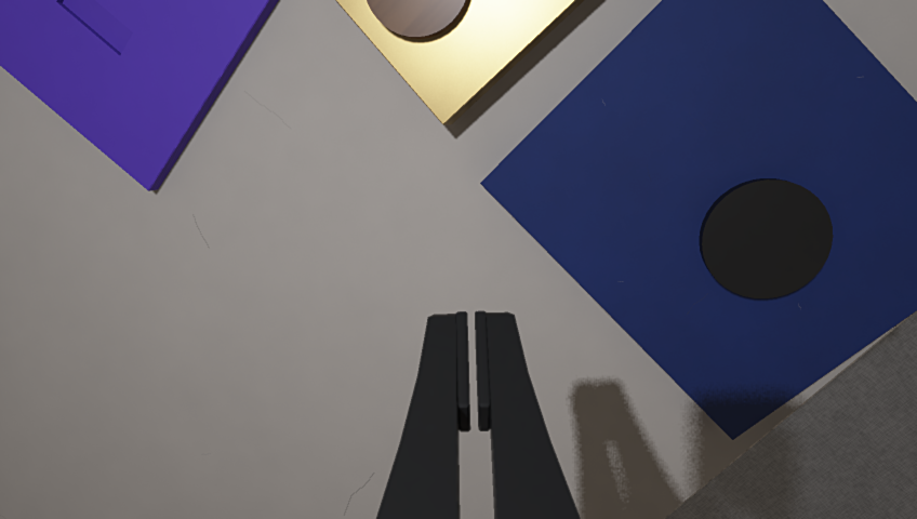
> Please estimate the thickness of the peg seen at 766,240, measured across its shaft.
55mm
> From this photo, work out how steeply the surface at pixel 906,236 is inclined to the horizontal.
0 degrees
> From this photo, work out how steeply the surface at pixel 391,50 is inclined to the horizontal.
0 degrees
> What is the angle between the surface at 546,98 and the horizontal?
0 degrees
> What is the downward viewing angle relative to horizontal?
73 degrees
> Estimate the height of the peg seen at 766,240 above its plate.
6mm
